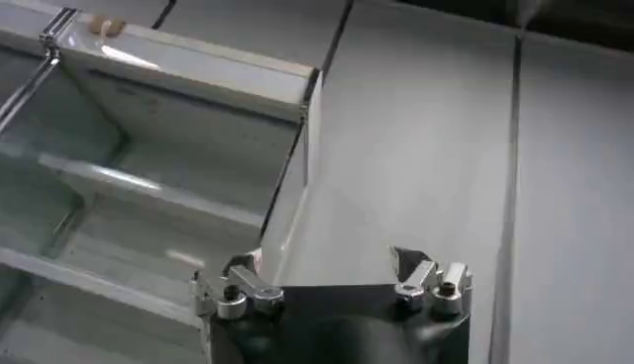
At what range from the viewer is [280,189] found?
1027mm

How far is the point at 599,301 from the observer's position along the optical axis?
1.58 metres

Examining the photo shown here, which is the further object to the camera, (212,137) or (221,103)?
(212,137)

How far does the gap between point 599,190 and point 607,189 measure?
0.04 metres

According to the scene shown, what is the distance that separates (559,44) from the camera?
7.218 ft

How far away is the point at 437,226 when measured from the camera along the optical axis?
1.69 metres

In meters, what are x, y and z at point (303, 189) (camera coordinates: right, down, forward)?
(-0.087, 0.006, 1.636)

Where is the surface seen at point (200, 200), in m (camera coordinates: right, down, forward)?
(-0.426, 0.043, 1.157)

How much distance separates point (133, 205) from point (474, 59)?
2165mm

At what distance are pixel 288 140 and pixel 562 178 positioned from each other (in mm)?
1577

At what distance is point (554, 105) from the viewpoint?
2.00 m

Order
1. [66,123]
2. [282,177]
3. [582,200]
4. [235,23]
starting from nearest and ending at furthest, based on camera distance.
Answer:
[282,177], [66,123], [582,200], [235,23]

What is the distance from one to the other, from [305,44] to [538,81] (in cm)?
151.5

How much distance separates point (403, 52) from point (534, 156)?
1.02m

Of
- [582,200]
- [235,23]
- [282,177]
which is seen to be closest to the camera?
[282,177]

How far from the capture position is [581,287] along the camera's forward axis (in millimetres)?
1608

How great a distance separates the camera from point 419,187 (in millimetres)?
1771

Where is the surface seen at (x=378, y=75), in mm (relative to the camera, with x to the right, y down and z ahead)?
(363, -707, 2057)

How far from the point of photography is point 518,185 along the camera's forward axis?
1.79m

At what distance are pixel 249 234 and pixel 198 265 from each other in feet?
0.98

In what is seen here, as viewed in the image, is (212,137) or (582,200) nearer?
(212,137)

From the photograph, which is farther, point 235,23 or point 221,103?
point 235,23

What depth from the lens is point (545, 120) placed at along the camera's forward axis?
1962 mm
